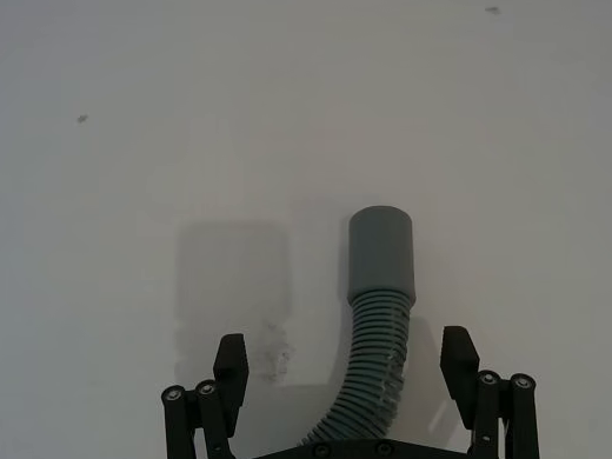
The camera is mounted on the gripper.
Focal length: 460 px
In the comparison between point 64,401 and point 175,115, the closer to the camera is point 64,401.
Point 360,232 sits 20.0 cm from the camera.
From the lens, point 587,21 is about 33.0 cm away.
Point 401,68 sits 29.5 cm from the camera.
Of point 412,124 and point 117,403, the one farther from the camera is point 412,124.
